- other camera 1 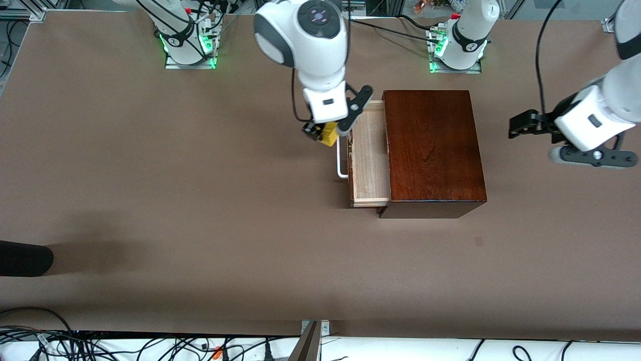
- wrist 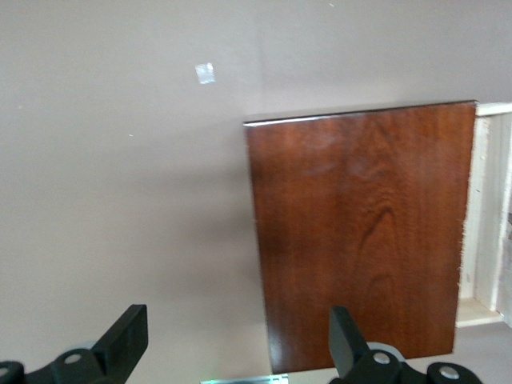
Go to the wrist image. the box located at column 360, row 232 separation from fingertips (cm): 24.7
